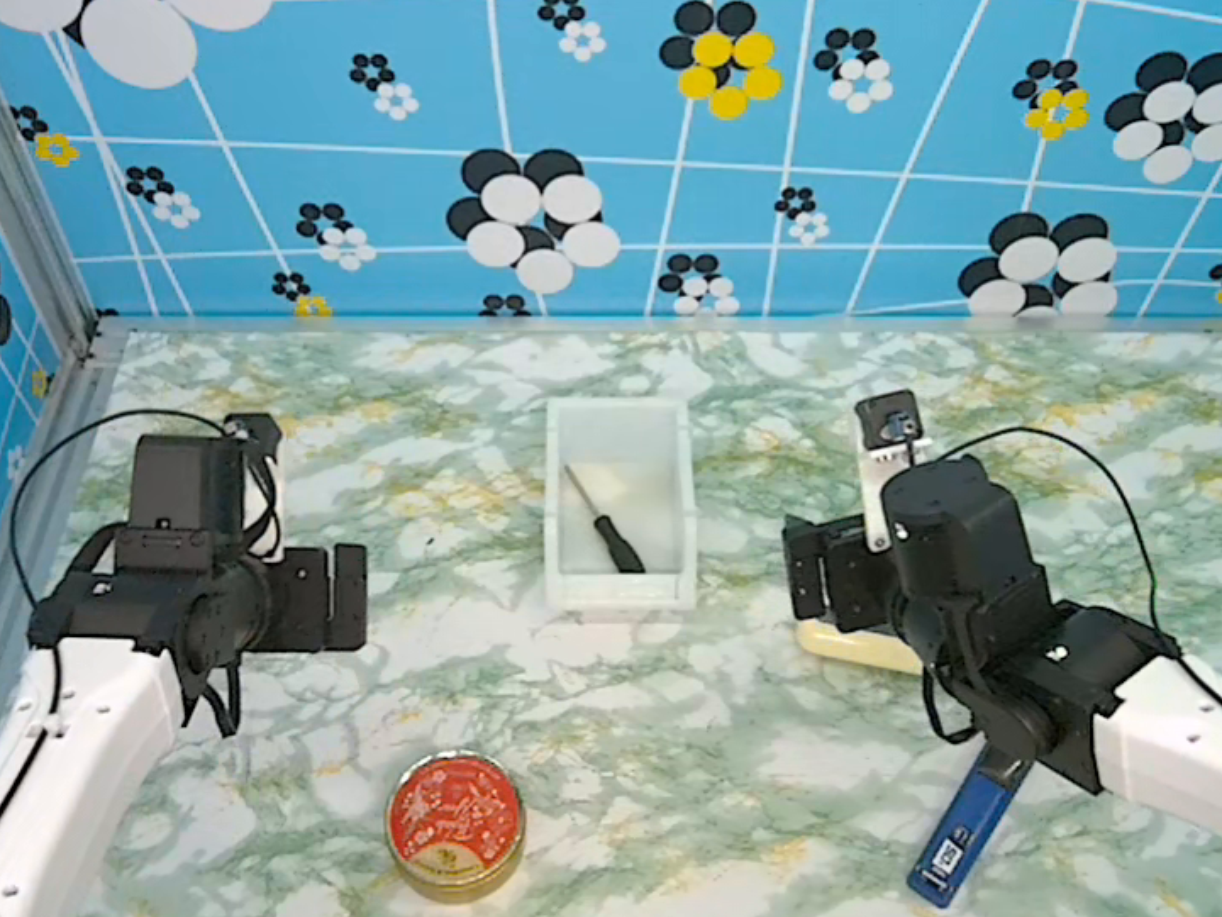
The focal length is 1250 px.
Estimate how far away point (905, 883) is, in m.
0.879
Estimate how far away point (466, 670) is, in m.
0.992
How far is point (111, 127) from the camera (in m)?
1.093
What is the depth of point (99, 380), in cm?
121.0
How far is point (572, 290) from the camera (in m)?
1.244
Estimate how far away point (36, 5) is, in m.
0.999
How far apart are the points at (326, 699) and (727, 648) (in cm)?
31.9
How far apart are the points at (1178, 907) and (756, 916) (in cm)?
29.2
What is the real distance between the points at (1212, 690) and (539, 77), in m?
0.729
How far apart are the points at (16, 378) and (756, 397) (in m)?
0.695
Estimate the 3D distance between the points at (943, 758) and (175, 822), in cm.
57.1
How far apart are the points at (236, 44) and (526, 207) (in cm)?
29.0
